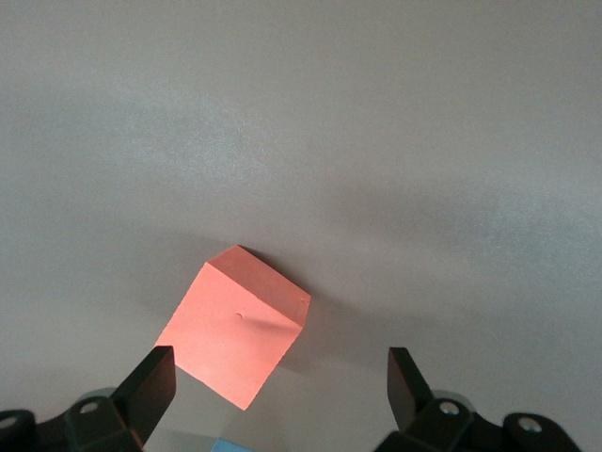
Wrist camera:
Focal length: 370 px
- which one is more distant the spot at pixel (393, 132) or the spot at pixel (26, 307)
= spot at pixel (26, 307)
- So how far is the spot at pixel (393, 132) from the spot at pixel (348, 190)? (in inches)
= 1.8
- what depth is the spot at pixel (21, 222) at
(in inches)
= 10.3
- Work out how far the spot at pixel (561, 152) is from the camera's viewpoint. (in inches)
= 8.7
- Estimate the distance that separates the spot at pixel (561, 152) and the spot at pixel (21, 222). (in inches)
= 14.4
- If I'm looking through this camera, how far away is the spot at pixel (155, 381)? (in inches)
= 5.2
